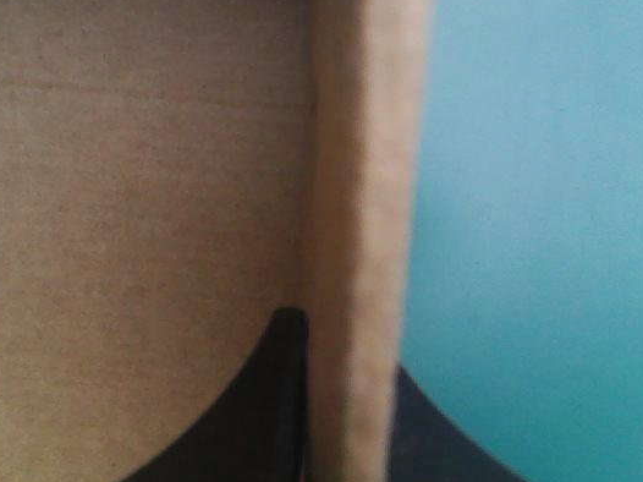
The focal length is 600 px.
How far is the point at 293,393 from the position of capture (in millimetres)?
90

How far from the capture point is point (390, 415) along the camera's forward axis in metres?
0.08

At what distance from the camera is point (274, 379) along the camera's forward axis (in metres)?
0.09

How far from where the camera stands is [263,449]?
0.07 m

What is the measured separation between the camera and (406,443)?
0.251 ft

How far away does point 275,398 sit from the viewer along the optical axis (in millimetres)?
87
